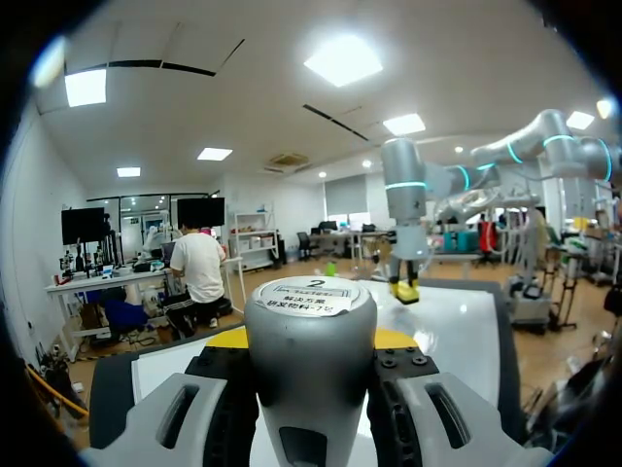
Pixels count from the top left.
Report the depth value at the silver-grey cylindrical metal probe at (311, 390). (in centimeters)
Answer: 6.1 centimeters.
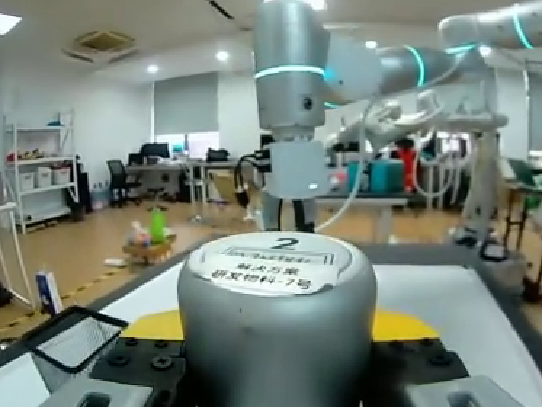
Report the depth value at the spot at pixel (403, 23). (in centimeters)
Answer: 324.2 centimeters.
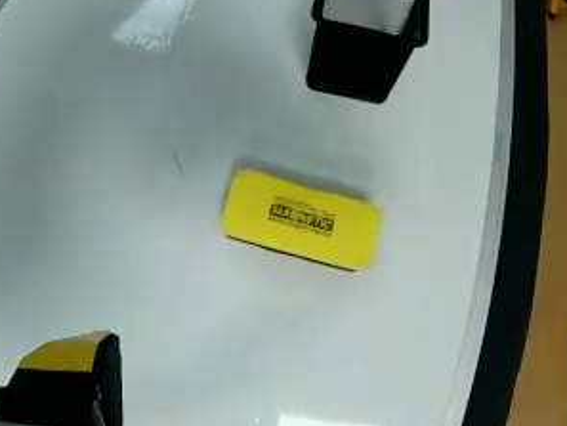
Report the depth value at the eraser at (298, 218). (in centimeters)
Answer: 28.1 centimeters.
